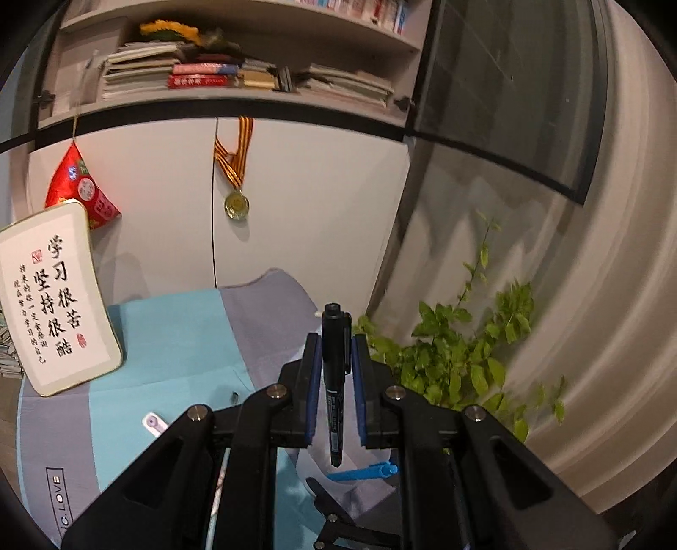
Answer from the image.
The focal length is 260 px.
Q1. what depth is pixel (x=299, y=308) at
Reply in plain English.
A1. Pixel (x=299, y=308) is at a depth of 45.8 centimetres.

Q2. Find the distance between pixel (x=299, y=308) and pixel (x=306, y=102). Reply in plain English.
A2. A string stretched from pixel (x=299, y=308) to pixel (x=306, y=102) would measure 45.9 centimetres.

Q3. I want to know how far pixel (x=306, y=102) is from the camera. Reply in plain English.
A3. From the look of it, pixel (x=306, y=102) is 49.7 centimetres from the camera.

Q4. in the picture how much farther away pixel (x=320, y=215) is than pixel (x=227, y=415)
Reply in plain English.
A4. Taking pixel (x=227, y=415) as the reference, pixel (x=320, y=215) is farther away by 59.5 centimetres.

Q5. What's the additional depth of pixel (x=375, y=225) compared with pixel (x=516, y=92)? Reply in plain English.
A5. Pixel (x=375, y=225) is farther from the camera than pixel (x=516, y=92) by 38.7 centimetres.

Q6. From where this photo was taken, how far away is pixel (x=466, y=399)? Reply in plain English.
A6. Pixel (x=466, y=399) has a depth from the camera of 56.4 centimetres.

